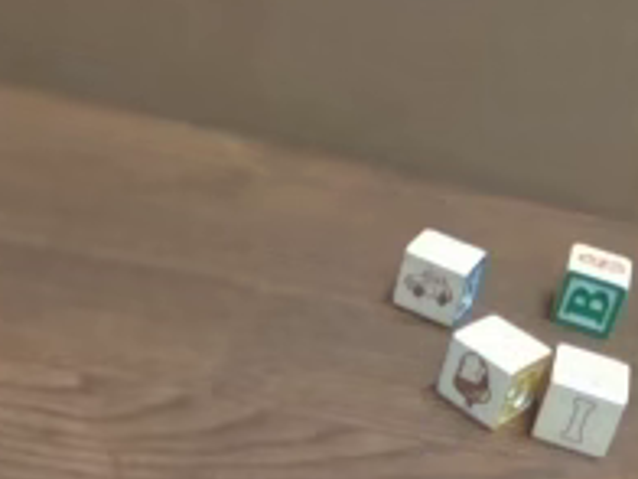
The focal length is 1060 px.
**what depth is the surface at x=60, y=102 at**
0.613 metres.

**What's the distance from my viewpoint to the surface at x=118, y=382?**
0.397 metres.

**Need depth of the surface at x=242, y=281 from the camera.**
0.478 metres.

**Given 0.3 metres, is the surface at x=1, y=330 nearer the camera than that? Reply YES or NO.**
NO.

